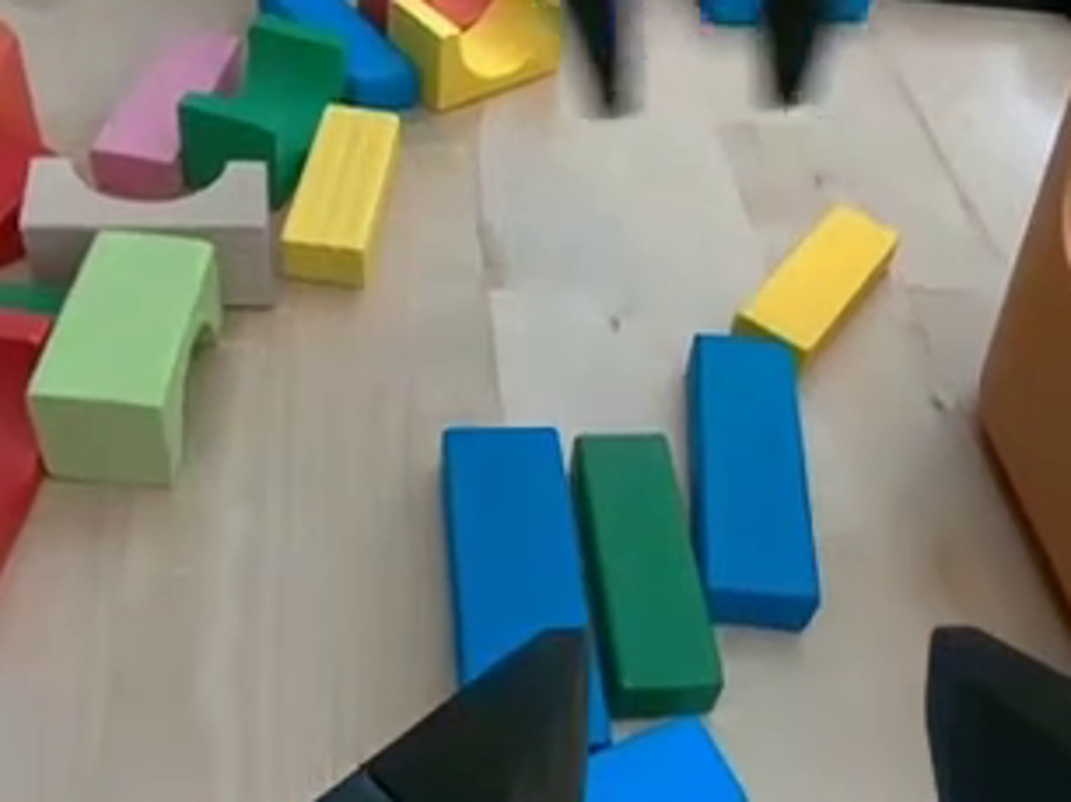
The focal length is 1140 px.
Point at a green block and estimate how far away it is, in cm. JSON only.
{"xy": [649, 597], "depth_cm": 25.9}
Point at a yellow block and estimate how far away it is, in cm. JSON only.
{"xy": [330, 236], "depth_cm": 31.8}
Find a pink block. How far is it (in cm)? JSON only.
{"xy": [197, 68], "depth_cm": 35.9}
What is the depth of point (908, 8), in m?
0.508
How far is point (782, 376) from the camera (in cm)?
31.5
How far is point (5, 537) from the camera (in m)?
0.248
